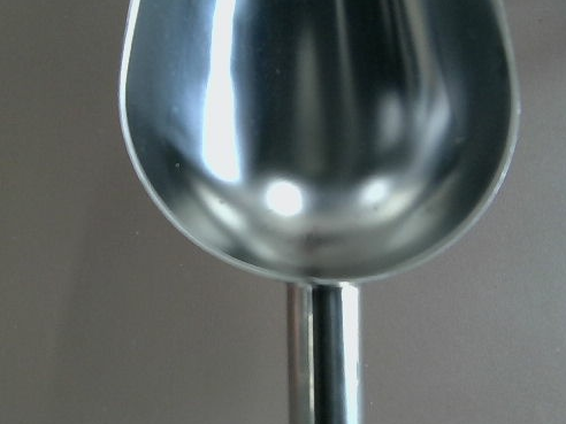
line length the surface at (x=155, y=391) to the surface at (x=369, y=21) (centimetres): 21.6
line length the surface at (x=16, y=284) to the surface at (x=514, y=15) (centimetres): 31.4
line length the surface at (x=528, y=402) to the surface at (x=166, y=71) (centimetres): 27.5
